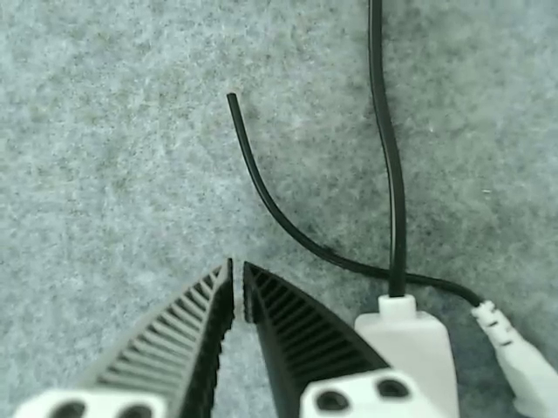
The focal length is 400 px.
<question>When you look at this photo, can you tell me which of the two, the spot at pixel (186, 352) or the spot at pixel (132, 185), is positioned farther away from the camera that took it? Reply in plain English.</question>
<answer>The spot at pixel (132, 185) is farther.</answer>
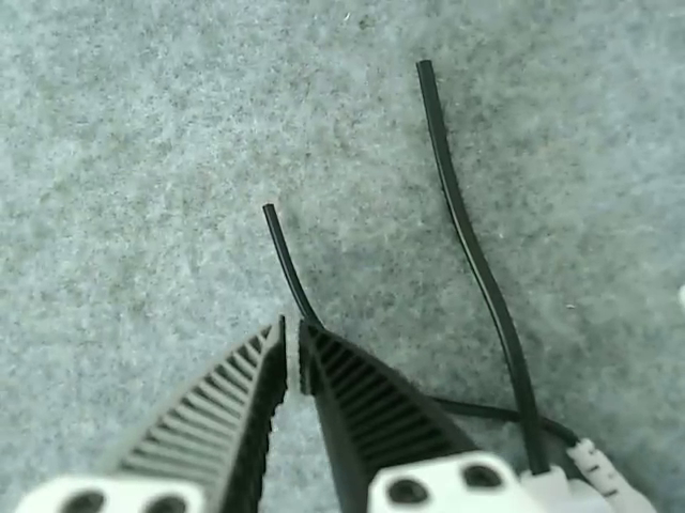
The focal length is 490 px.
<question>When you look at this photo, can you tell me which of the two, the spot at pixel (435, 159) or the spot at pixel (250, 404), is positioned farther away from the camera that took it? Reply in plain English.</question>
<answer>The spot at pixel (435, 159) is farther.</answer>
